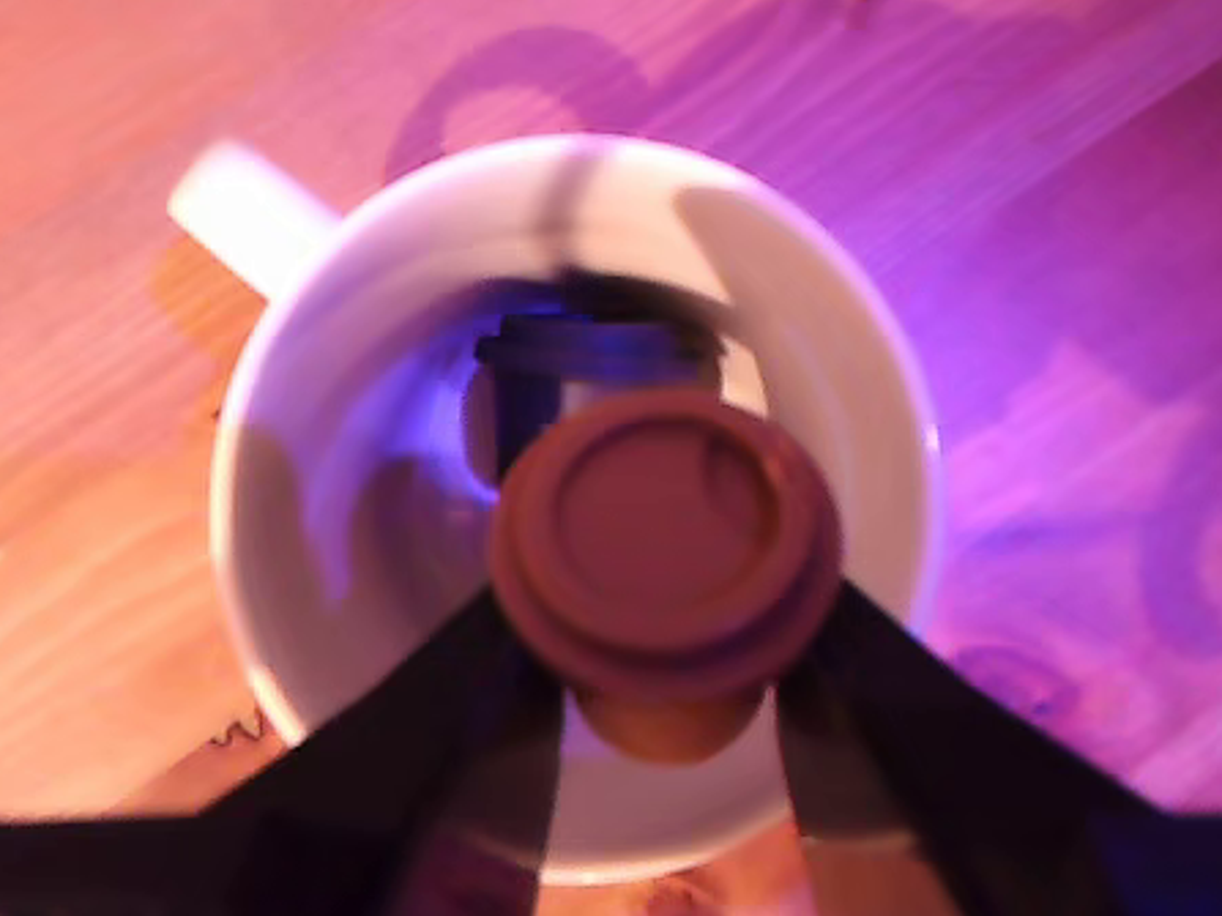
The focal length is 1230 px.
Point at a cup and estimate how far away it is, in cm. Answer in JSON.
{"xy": [351, 499], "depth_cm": 17.1}
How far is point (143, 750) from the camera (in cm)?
20.8
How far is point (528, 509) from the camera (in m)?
0.106
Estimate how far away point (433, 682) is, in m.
0.096
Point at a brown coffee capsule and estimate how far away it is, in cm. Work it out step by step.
Pixel: (668, 531)
Opposite edges: (526, 454), (792, 660)
Apparent size = √((792 - 526)² + (660 - 454)²) = 336 px
Physical size ≈ 2.9 cm
Depth = focal length × physical size / apparent size = 1230 × 2.9 / 336 = 10.6 cm
